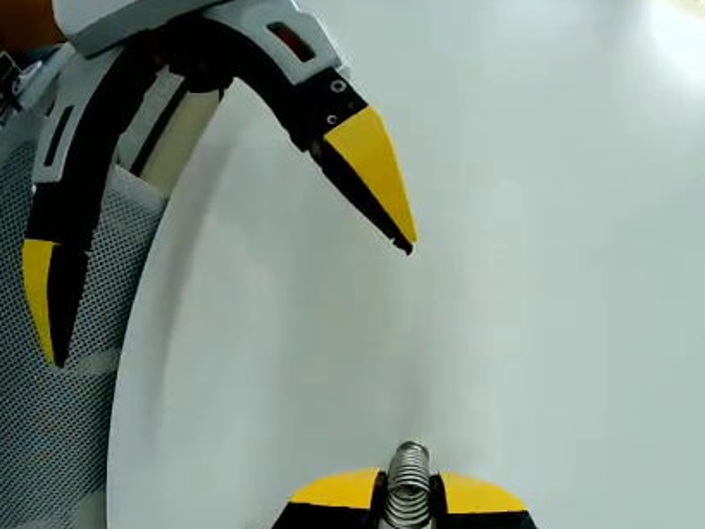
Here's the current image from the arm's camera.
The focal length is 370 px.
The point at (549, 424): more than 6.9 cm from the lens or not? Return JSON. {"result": true}
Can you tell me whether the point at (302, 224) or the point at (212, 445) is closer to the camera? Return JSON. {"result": "point at (212, 445)"}
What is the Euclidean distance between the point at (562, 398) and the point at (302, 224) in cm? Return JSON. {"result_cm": 18}
